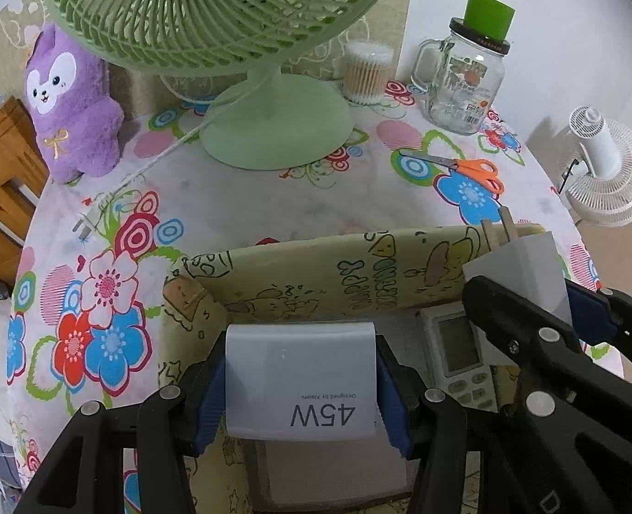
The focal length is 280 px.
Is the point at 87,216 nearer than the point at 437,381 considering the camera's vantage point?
No

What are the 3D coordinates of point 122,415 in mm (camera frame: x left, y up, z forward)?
(59, -48, 61)

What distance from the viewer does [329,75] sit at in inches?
13.85

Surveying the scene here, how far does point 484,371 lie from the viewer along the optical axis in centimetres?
15.4

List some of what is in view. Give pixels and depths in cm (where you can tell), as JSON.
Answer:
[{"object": "patterned storage box", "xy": [297, 266], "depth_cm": 11.6}, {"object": "flowered cloth", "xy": [228, 201], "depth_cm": 24.3}, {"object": "green desk fan", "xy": [223, 3]}, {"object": "purple plush toy", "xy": [71, 104]}]

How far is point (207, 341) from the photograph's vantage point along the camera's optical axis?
0.12 metres

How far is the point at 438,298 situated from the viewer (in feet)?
0.57

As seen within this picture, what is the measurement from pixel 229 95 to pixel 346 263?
27.8 centimetres

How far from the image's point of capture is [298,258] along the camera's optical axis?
113mm

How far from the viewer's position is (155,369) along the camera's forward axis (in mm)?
174

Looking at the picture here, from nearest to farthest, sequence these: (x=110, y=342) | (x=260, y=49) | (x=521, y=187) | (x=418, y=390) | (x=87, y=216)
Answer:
(x=418, y=390)
(x=260, y=49)
(x=110, y=342)
(x=87, y=216)
(x=521, y=187)

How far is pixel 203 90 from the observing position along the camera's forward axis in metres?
0.32

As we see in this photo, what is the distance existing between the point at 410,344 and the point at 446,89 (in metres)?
0.28

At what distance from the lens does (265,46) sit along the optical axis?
0.464ft

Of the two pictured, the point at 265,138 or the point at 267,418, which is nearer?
the point at 267,418

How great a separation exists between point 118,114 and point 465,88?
15.54 inches

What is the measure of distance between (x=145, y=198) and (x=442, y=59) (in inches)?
14.14

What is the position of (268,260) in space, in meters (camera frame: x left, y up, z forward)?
(0.019, -0.001, 0.111)
